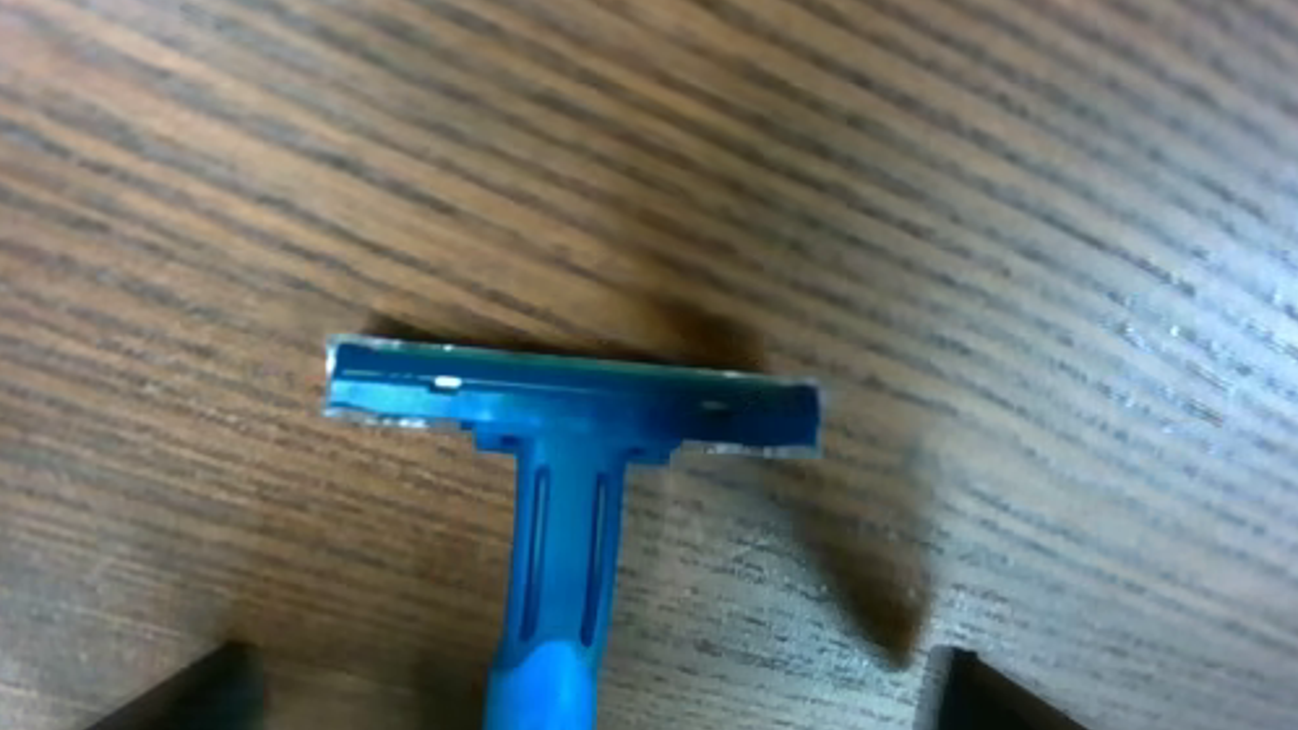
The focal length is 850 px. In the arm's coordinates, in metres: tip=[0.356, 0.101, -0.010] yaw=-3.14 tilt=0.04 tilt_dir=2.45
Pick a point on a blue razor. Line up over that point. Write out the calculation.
Blue razor: at (553, 543)
Spot straight below the gripper: (589, 667)
Error right in the image ≈ -0.003 m
Error up in the image ≈ 0.029 m
Image right, in the arm's axes = (cos(yaw), sin(yaw)) = (cos(-3.14), sin(-3.14)) = (-1.000, -0.002)
Image up, in the arm's axes = (-sin(yaw), cos(yaw)) = (0.002, -1.000)
Move = error right × image right + error up × image up = -0.003 × (-1.000, -0.002) + 0.029 × (0.002, -1.000) = (0.003, -0.029) m
New position = tip + move = (0.356, 0.101) + (0.003, -0.029) = (0.359, 0.072) m
Distance to move = √(0.003² + (-0.029)²) = 0.029 m
Lined up before the move (within 0.02 m)? 0.029 ≥ 0.02, so no
